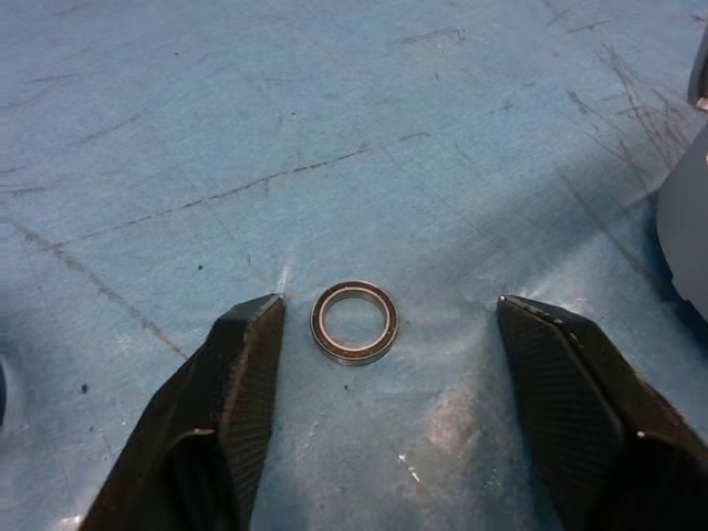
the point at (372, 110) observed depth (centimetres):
15.1
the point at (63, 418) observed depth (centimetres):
9.2
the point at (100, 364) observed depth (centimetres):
9.9
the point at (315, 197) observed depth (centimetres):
12.8
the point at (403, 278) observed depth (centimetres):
11.3
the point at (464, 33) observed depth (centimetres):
18.0
